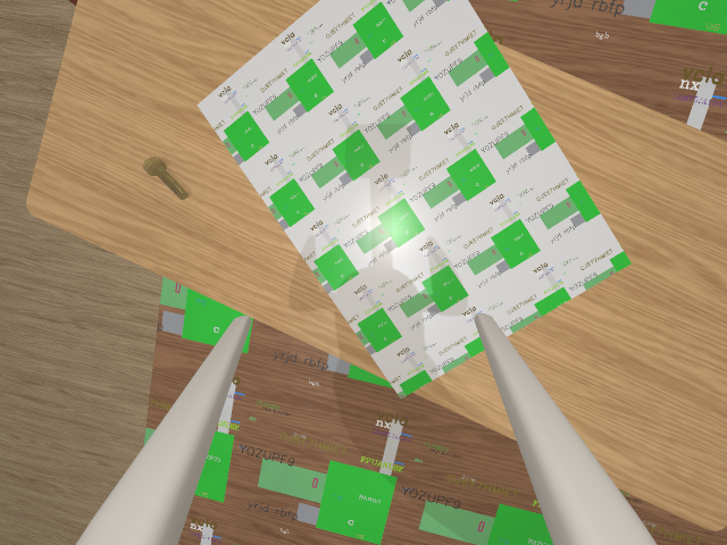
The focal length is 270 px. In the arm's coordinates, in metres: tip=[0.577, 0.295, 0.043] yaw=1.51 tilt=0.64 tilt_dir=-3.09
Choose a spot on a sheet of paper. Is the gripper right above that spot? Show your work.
Sheet of paper: pixel (412, 178)
Spot straight below the gripper: (375, 275)
Gap right in the picture ≈ 0.030 m
Gap up in the picture ≈ 0.077 m
Picture right, in the arm's axes = (cos(yaw), sin(yaw)) = (cos(1.51), sin(1.51)) = (0.061, 0.998)
Picture up, in the arm's axes = (-sin(yaw), cos(yaw)) = (-0.998, 0.061)
Move = gap right · picture right + gap up · picture up = 0.030 · (0.061, 0.998) + 0.077 · (-0.998, 0.061) = (-0.075, 0.035) m
Target = tip + move = (0.577, 0.295) + (-0.075, 0.035) = (0.502, 0.330) m
Length of the move = √((-0.075)² + 0.035²) = 0.083 m
Lined up (within 0.02 m)? 0.083 ≥ 0.02, so no
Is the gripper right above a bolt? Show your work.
Bolt: pixel (160, 170)
Spot straight below the gripper: (375, 275)
Gap right in the picture ≈ -0.172 m
Gap up in the picture ≈ 0.086 m
Picture right, in the arm's axes = (cos(yaw), sin(yaw)) = (cos(1.51), sin(1.51)) = (0.061, 0.998)
Picture up, in the arm's axes = (-sin(yaw), cos(yaw)) = (-0.998, 0.061)
Move = gap right · picture right + gap up · picture up = -0.172 · (0.061, 0.998) + 0.086 · (-0.998, 0.061) = (-0.096, -0.166) m
Target = tip + move = (0.577, 0.295) + (-0.096, -0.166) = (0.481, 0.129) m
Length of the move = √((-0.096)² + (-0.166)²) = 0.192 m
Lined up (within 0.02 m)? 0.192 ≥ 0.02, so no
